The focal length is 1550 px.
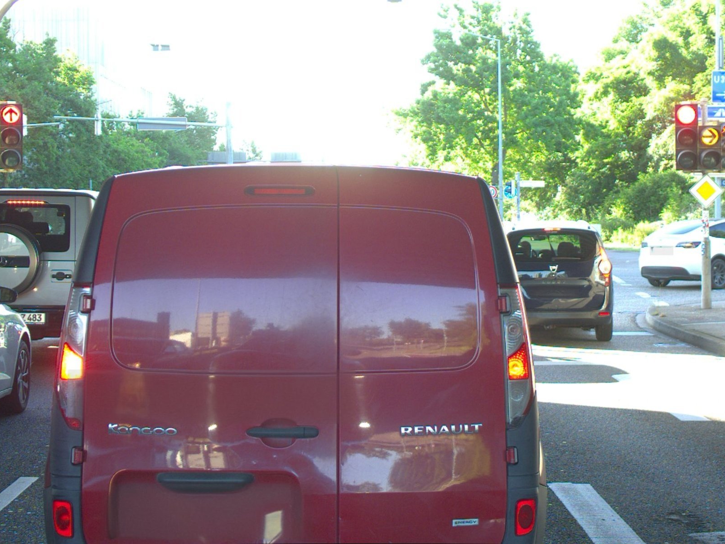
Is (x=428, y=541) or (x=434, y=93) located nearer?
(x=428, y=541)

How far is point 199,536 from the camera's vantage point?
5.05 m

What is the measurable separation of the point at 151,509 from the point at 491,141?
70.5m

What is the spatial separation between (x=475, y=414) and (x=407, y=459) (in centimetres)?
27

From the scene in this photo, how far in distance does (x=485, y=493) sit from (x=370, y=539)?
0.41 metres

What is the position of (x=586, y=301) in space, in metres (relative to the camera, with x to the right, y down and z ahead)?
(2.91, 0.38, 20.19)

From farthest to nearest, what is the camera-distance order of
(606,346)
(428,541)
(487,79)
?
(487,79) → (606,346) → (428,541)

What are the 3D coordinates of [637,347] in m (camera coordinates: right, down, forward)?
(3.60, 0.97, 20.33)

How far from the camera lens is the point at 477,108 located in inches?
2860

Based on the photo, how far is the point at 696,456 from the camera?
1085cm

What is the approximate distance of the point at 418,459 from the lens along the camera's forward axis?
16.7ft

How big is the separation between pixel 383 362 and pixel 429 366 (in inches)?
6.0

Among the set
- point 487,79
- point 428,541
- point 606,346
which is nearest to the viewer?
point 428,541

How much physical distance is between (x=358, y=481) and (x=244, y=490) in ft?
1.23

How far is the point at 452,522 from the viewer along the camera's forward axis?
16.8ft

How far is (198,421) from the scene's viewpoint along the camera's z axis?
200 inches

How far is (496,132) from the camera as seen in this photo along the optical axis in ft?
245

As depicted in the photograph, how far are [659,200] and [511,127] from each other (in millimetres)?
10020

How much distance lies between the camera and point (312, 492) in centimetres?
506

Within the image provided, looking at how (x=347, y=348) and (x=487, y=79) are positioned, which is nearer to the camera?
(x=347, y=348)

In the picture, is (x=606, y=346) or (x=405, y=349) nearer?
(x=405, y=349)

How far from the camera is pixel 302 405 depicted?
16.6 feet

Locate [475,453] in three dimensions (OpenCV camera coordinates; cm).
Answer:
(37, 59, 512)
